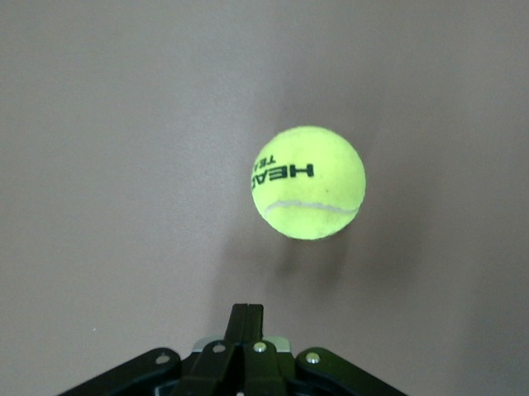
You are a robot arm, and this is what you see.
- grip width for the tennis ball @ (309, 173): 6.3 cm
